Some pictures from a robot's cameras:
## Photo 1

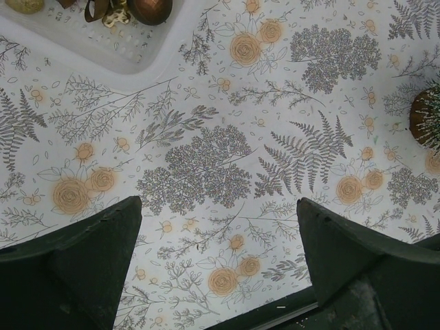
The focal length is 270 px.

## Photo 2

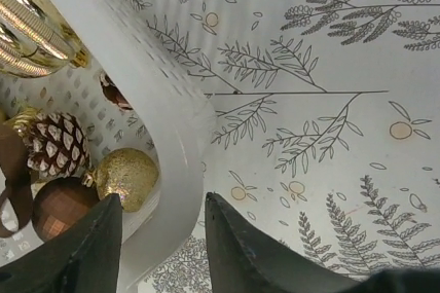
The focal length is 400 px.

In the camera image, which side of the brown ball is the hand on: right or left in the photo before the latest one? right
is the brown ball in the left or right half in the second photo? left
